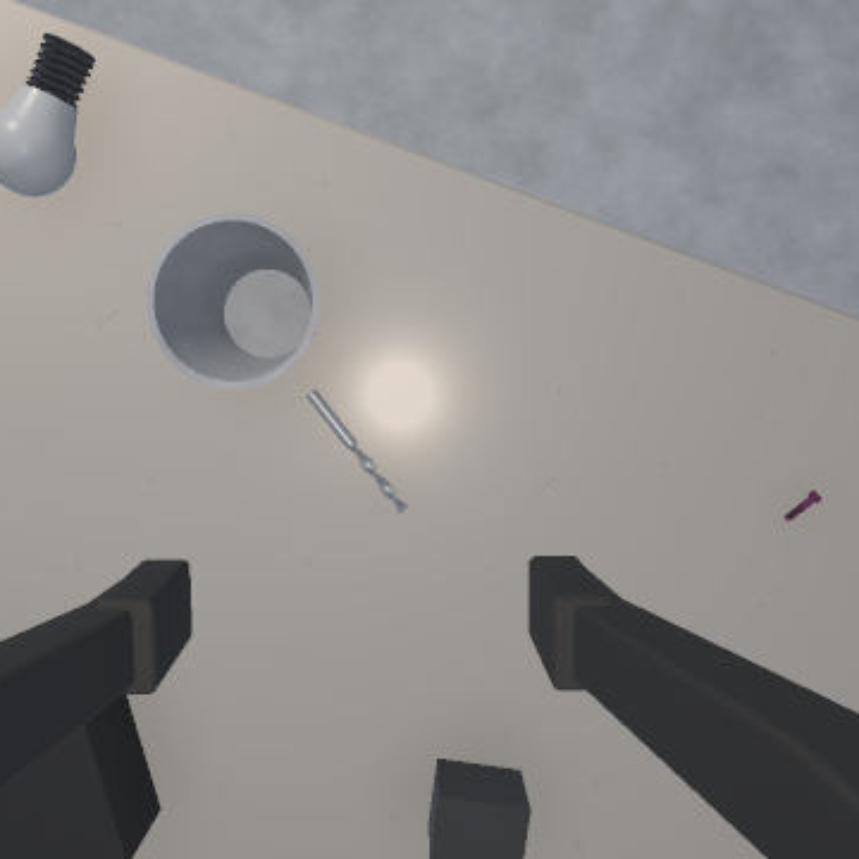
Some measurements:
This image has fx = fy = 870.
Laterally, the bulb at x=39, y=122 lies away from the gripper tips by 159mm to the left.
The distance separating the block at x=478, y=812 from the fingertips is 307mm.
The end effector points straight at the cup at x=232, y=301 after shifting 76mm to the left and 62mm up.
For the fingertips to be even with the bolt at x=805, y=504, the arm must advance 282mm.
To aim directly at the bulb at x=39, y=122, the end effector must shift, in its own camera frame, up.
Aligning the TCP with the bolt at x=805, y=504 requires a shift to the right.
